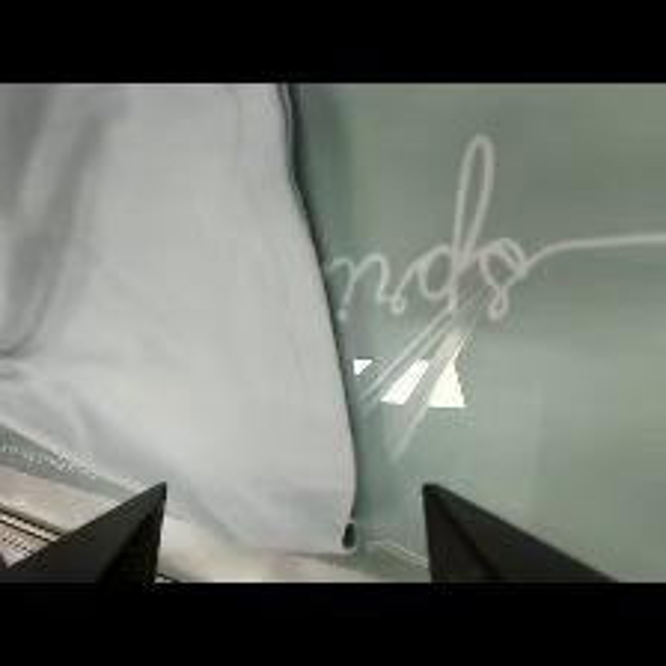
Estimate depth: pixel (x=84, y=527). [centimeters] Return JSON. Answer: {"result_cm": 15.9}
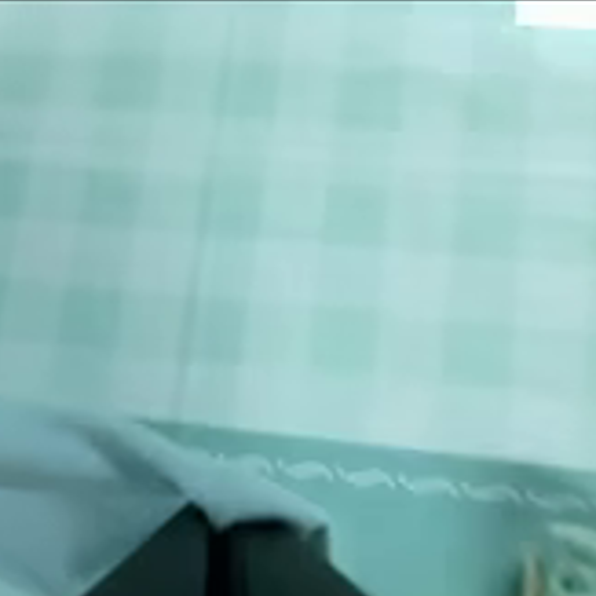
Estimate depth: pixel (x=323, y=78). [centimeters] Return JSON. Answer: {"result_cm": 56.0}
